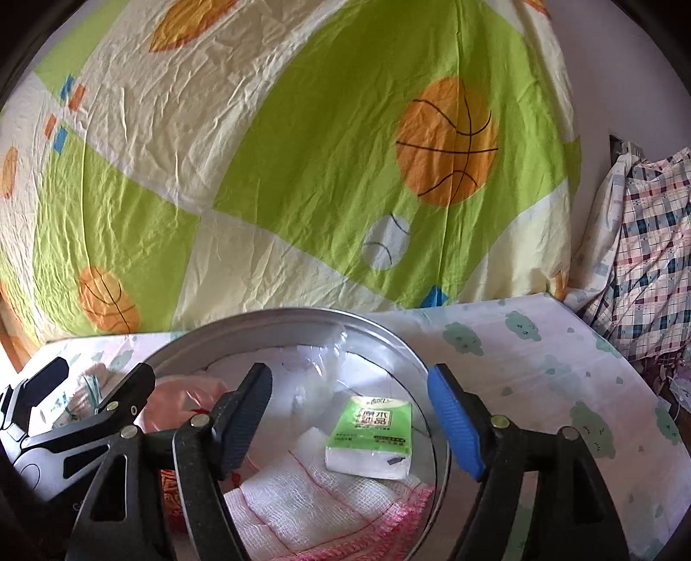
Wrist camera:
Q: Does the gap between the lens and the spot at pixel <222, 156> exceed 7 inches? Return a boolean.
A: true
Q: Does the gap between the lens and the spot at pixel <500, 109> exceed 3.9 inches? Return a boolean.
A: true
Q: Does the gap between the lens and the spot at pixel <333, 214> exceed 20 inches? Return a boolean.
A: false
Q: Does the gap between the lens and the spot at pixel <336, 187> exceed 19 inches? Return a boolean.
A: false
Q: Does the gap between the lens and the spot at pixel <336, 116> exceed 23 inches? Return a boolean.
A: false
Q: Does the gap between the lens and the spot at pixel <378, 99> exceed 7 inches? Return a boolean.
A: true
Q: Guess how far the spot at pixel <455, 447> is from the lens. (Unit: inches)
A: I'd say 3.1 inches.
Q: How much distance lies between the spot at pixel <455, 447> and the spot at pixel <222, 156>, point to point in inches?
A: Approximately 12.3 inches.
